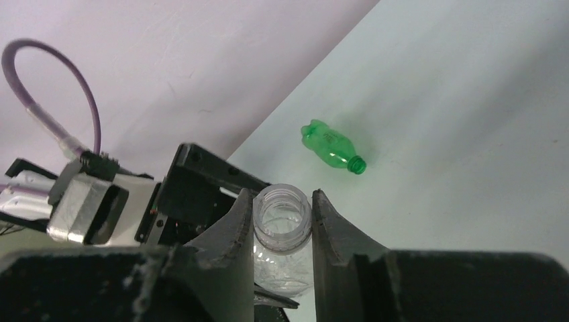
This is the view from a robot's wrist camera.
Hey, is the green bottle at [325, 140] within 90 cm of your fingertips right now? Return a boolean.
True

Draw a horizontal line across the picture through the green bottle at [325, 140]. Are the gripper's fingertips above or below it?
Below

